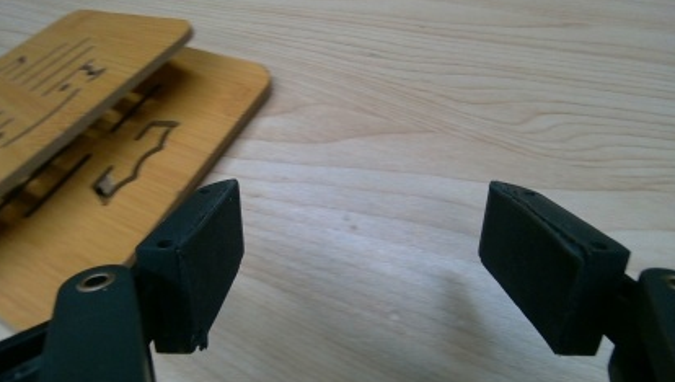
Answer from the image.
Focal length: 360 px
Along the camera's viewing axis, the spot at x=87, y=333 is 49 millimetres out.
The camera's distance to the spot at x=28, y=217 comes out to 137 millimetres.
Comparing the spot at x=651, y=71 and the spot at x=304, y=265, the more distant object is the spot at x=651, y=71.
